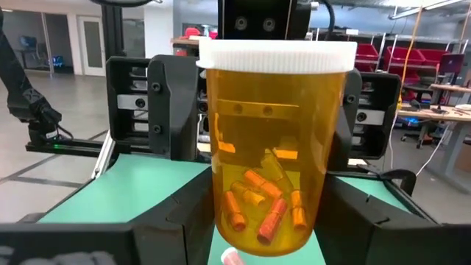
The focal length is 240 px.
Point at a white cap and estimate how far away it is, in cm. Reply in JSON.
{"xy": [239, 55], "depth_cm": 6.3}
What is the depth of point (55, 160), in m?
2.444
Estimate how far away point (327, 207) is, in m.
0.081
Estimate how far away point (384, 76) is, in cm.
15.3
